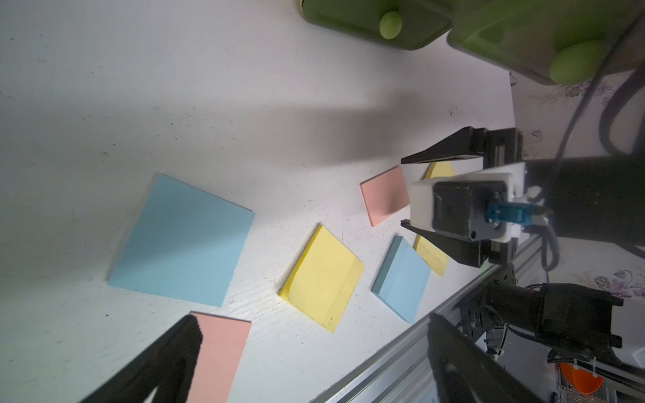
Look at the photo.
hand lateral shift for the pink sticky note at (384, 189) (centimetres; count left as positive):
-8.4
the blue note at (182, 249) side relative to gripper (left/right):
left
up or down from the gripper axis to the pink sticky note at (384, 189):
down
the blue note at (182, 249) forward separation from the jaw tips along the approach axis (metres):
0.075
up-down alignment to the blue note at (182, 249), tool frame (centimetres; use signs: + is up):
-2.2
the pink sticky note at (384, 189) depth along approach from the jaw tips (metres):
0.202
